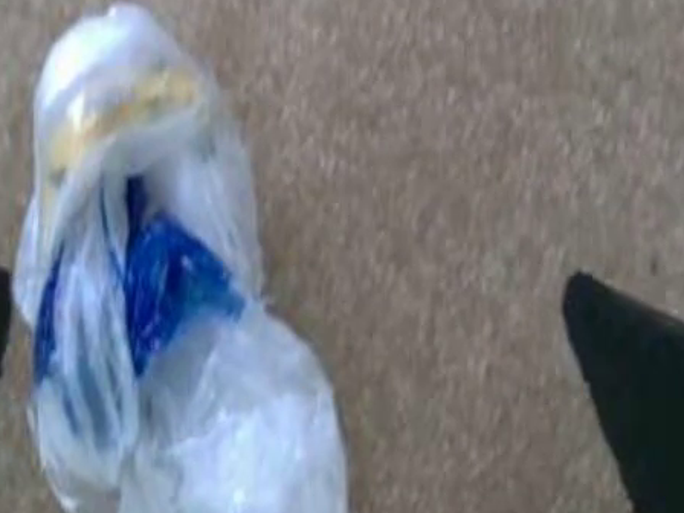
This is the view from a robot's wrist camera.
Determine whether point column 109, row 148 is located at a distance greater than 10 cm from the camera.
Yep.
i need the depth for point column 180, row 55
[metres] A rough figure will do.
0.21 m.
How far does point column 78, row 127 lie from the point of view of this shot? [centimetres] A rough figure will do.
20 cm.
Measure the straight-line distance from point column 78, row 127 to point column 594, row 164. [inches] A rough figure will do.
7 in.
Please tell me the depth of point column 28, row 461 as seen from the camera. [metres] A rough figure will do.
0.22 m.
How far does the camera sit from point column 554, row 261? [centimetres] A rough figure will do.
26 cm.
